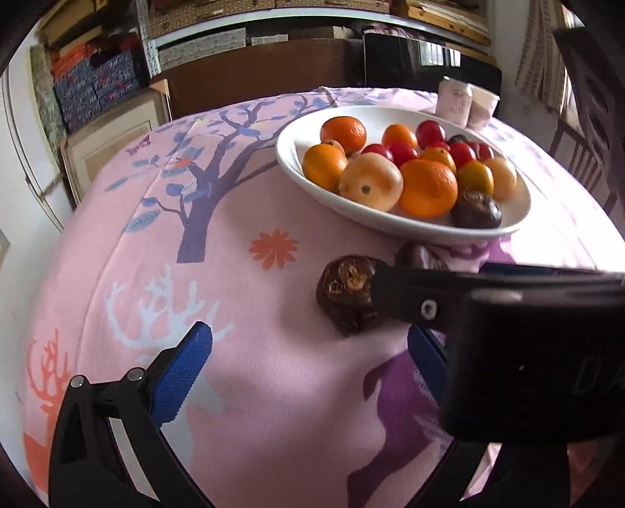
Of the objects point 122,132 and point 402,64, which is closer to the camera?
point 122,132

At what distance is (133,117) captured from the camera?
68.5 centimetres

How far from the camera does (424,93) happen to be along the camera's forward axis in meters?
0.471

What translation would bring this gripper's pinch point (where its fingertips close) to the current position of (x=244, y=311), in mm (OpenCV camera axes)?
(-37, -4, 3)

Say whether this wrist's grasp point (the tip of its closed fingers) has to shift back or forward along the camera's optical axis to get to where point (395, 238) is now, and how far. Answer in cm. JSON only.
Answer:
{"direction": "forward", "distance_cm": 3.2}

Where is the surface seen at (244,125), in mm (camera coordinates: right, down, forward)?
(-101, -205, 325)

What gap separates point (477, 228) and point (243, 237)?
16.7cm

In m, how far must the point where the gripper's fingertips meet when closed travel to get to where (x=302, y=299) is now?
0.013

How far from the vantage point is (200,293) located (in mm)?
140

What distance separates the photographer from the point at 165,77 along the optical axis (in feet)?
2.185

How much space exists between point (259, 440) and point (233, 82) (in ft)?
3.668

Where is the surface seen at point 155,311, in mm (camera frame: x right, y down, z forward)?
(-100, 35, 131)

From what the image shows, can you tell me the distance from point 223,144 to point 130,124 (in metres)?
0.885

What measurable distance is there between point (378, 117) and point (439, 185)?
198 mm

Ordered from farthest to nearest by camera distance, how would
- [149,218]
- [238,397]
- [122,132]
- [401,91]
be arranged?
[122,132] → [401,91] → [149,218] → [238,397]

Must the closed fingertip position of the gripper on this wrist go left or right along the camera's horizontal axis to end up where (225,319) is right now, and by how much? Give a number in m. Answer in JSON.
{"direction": "left", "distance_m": 0.048}

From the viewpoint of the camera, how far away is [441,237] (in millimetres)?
122

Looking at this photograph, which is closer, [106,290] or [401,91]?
[106,290]

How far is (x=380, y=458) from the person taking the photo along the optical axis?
8.0 centimetres

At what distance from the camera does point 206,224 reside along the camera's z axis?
0.596ft

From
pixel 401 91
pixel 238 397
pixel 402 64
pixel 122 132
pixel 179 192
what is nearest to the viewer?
pixel 238 397

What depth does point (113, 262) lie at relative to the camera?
6.14 inches

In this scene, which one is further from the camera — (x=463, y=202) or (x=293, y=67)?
(x=293, y=67)

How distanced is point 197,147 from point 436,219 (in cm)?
30.7

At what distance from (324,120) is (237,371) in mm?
271

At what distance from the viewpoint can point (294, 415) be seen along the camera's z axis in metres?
0.097

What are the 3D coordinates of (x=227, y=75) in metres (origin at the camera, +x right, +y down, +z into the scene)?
(-0.345, -0.764, 0.751)
